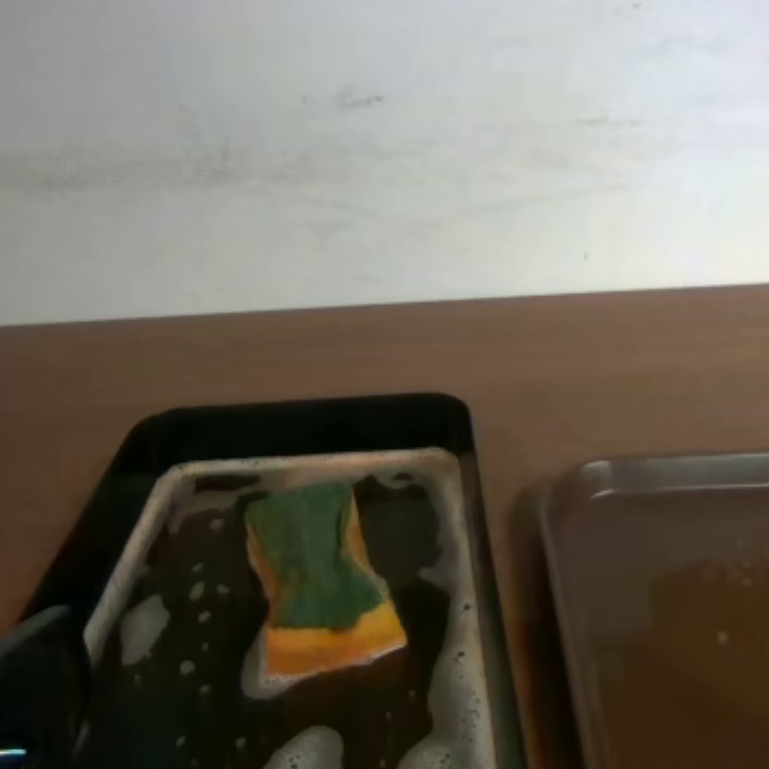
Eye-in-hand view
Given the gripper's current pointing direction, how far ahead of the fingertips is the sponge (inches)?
6.1
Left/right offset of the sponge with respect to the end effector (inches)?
1.8 to the left
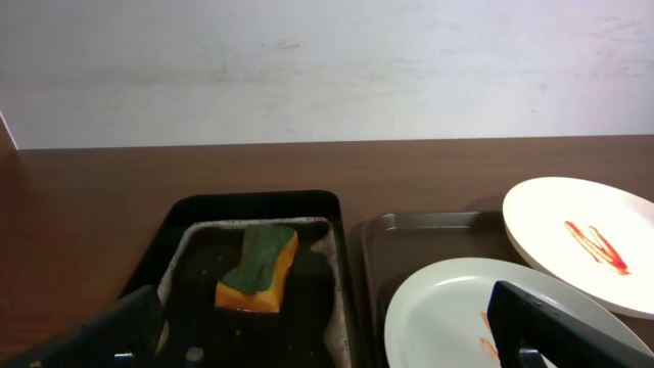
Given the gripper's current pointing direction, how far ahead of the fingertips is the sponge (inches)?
5.7
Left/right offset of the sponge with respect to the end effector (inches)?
2.6 to the left
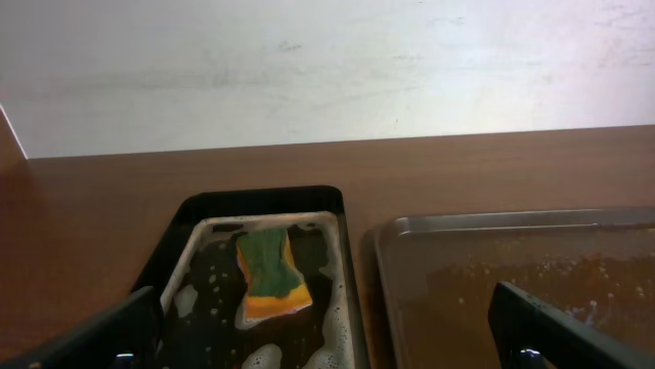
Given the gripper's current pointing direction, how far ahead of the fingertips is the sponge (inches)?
6.1
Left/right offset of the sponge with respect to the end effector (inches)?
1.8 to the left
